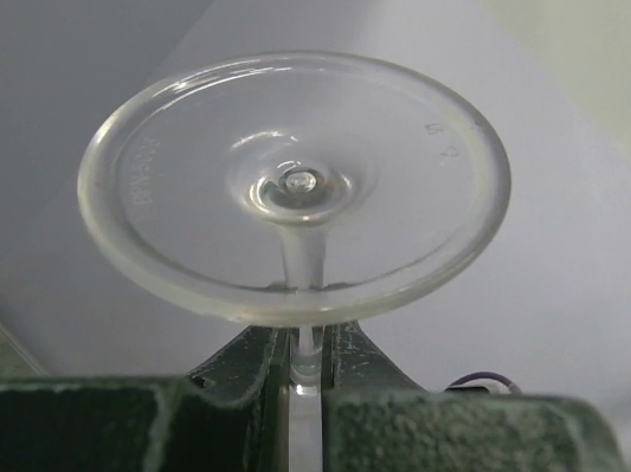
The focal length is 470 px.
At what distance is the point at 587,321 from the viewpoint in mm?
675

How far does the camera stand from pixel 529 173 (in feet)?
2.202

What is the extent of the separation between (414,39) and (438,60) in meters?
0.047

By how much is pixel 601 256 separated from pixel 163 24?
0.734 metres

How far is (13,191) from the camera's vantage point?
0.719 meters

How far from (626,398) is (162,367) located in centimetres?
72.6

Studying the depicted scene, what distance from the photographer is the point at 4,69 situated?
0.556 m

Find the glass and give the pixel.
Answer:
[295, 183]

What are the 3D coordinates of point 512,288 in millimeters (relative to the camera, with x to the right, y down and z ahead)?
(299, 79, 690)

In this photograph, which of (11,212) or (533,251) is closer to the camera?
(533,251)

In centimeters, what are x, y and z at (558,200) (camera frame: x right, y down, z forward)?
(36.0, -5.3, 67.0)

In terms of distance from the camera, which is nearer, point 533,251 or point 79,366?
point 533,251

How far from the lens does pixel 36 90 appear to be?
612 mm

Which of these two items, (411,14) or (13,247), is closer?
(411,14)

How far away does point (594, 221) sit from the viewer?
26.16 inches

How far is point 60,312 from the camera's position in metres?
0.799

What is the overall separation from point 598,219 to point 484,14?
0.343 metres

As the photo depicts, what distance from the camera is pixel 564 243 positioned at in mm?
675
